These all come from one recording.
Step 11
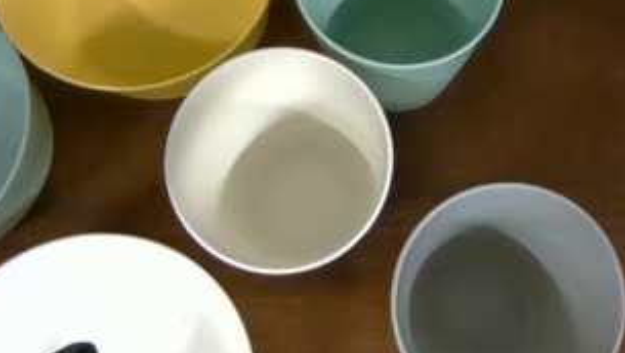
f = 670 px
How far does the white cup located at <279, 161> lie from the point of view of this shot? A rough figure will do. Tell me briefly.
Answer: Roughly 311 mm from the viewpoint.
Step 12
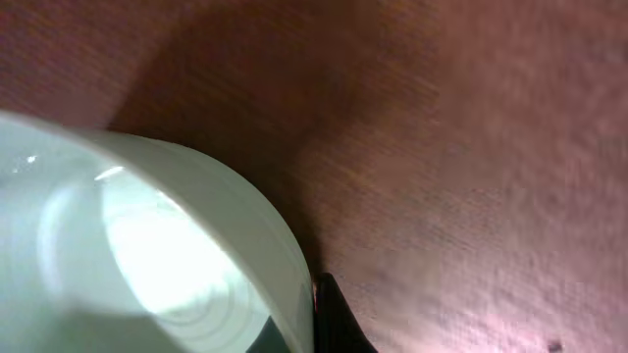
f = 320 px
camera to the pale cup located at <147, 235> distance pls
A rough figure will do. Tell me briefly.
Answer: 103 mm.
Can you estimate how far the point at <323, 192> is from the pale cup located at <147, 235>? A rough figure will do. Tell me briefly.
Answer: It comes to 59 mm.
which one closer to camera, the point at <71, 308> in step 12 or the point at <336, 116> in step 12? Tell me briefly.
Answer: It looks like the point at <336, 116> in step 12 is nearer.
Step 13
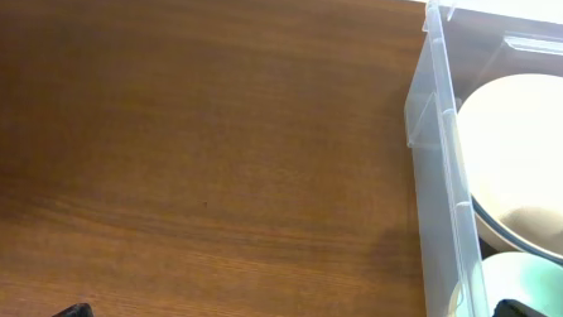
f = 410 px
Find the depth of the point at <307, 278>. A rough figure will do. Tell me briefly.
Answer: Somewhere near 370 mm.
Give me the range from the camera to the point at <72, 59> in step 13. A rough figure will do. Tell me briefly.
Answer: Estimated at 502 mm.
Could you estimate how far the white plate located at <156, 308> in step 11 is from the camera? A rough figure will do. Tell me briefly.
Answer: The depth is 298 mm.
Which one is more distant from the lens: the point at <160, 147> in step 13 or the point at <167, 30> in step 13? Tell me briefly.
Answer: The point at <167, 30> in step 13 is the more distant one.
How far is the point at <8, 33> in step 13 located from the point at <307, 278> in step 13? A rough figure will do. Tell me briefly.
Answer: roughly 467 mm
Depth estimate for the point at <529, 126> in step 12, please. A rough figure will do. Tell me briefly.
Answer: 84 mm.
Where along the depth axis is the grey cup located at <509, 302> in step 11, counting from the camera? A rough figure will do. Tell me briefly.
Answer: 285 mm from the camera.
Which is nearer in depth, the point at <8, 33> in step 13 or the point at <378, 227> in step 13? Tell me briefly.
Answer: The point at <378, 227> in step 13 sits closer.
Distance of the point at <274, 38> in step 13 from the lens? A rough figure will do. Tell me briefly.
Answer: The camera is 545 mm from the point at <274, 38> in step 13.
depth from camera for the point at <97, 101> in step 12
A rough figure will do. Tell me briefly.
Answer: Depth: 99 mm.
